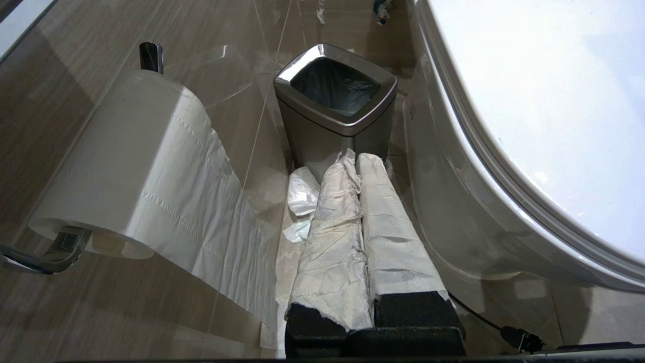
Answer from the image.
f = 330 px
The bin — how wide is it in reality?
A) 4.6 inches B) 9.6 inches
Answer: B) 9.6 inches
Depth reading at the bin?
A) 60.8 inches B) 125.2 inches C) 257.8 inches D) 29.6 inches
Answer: D) 29.6 inches
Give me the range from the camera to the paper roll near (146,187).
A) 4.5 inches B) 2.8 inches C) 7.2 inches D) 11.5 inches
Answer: C) 7.2 inches
